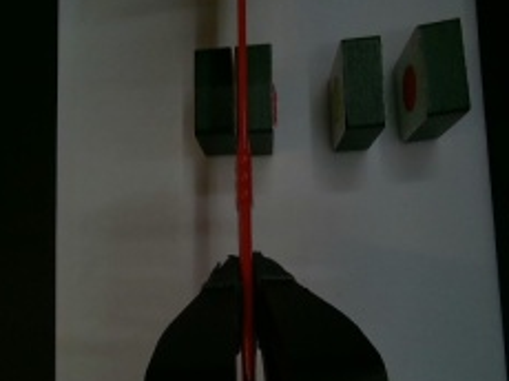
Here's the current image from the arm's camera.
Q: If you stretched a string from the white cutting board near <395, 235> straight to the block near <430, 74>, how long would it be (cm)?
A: 6.9 cm.
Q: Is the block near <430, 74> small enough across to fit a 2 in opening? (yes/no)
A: Yes.
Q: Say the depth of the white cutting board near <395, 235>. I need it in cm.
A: 20.4 cm.
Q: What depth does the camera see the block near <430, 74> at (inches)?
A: 6.9 in.
